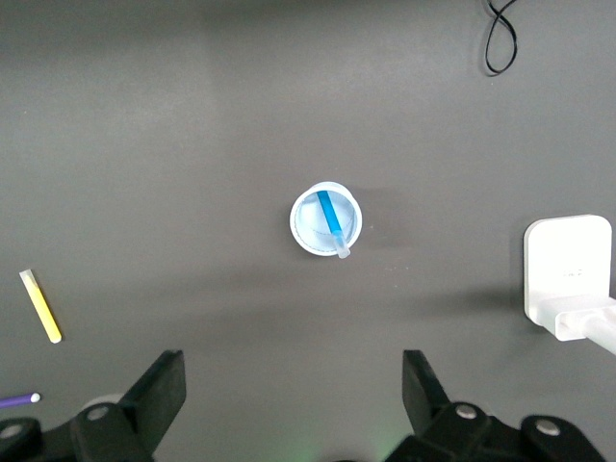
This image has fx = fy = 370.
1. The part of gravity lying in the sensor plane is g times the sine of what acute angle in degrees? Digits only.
14
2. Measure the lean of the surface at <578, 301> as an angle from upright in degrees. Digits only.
1
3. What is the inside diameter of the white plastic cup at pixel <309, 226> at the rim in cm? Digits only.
8
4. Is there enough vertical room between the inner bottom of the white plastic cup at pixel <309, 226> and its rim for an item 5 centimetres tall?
yes
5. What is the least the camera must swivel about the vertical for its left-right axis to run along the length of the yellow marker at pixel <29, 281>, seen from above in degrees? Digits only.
72
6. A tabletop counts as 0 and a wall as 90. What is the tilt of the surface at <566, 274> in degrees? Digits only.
2
